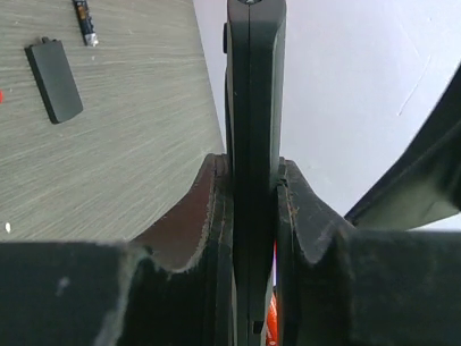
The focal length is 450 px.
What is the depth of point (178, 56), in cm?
61.0
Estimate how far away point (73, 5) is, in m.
0.364
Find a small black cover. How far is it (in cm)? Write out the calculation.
Location: (48, 59)
Edge pixels: (40, 39), (69, 118)
Apparent size = √((69 - 40)² + (118 - 39)²) = 84 px
True size ≈ 5.9 cm
Distance from the camera = focal length × true size / apparent size = 450 × 5.9 / 84 = 31.6 cm
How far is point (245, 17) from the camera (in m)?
0.092
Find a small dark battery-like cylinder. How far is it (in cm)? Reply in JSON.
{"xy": [80, 0], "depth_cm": 36.5}
